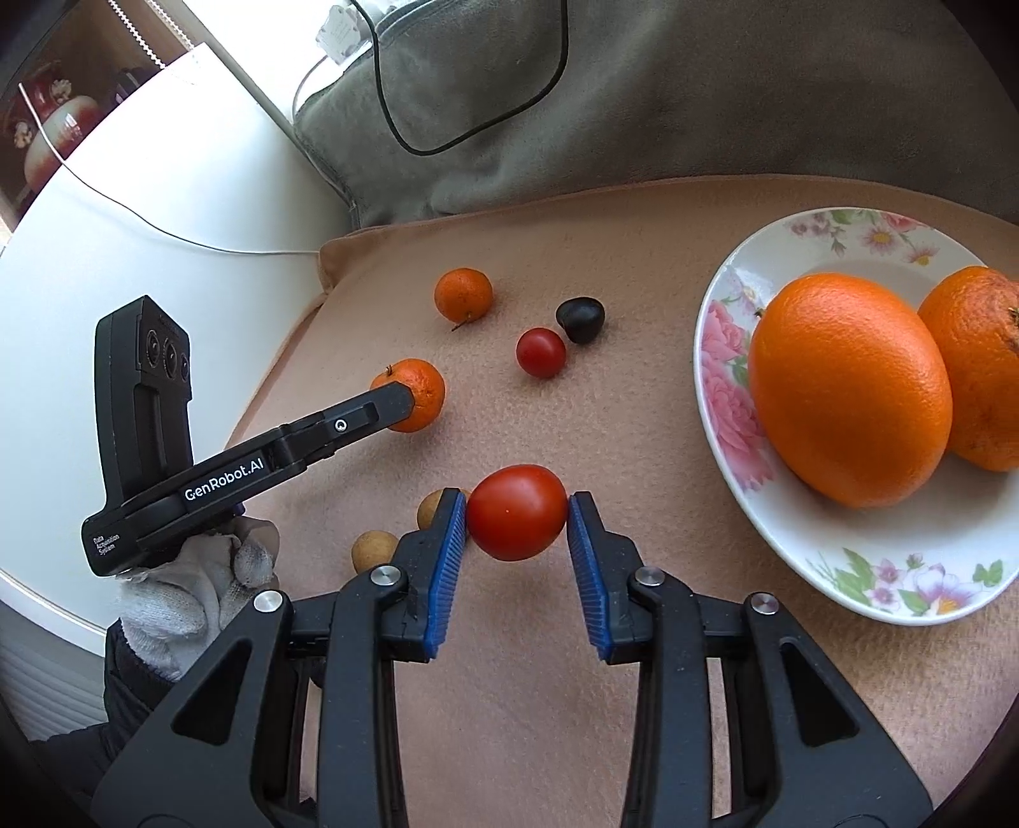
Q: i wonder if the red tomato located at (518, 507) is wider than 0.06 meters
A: No
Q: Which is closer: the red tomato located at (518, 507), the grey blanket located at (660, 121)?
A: red tomato
